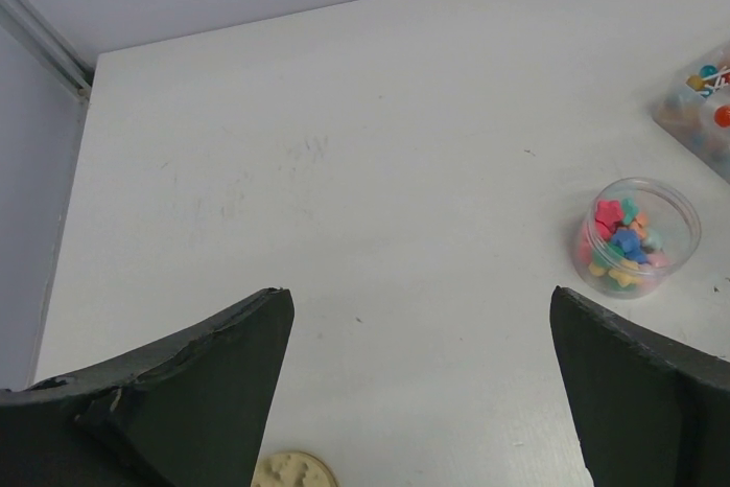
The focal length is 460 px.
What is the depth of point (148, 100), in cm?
54.8
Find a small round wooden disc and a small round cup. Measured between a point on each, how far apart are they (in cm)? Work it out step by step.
Small round wooden disc: pixel (282, 466), depth ≈ 34.2 cm
Small round cup: pixel (623, 268), depth ≈ 34.0 cm
Gap in the image plane ≈ 29.9 cm
Depth gap = 34.2 - 34.0 = 0.2 cm
Total distance = √(gap in the image plane² + depth gap²) = √(29.9² + 0.2²) = 29.9 cm
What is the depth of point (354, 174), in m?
0.469
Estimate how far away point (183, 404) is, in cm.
8.4
